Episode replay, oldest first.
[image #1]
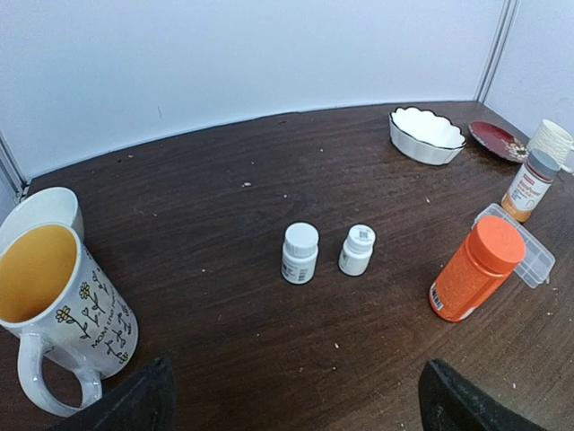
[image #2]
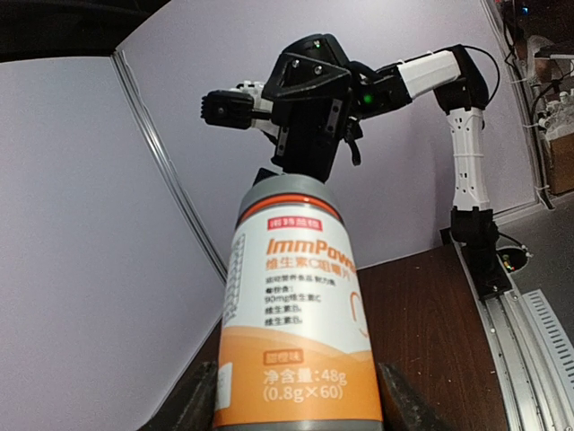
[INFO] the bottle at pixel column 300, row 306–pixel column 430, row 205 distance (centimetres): 74.4
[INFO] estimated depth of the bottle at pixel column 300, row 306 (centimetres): 8.5
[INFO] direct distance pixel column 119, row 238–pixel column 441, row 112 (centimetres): 87.3
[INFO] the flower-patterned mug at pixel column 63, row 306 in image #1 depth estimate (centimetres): 14.1
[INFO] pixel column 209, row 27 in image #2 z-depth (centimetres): 70.0
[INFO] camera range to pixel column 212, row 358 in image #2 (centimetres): 71.6
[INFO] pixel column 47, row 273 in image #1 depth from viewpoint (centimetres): 18.7
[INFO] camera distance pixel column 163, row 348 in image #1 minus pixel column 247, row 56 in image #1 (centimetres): -22.4
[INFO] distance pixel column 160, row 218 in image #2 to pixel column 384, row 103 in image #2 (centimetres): 74.1
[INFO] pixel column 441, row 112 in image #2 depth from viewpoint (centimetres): 63.6
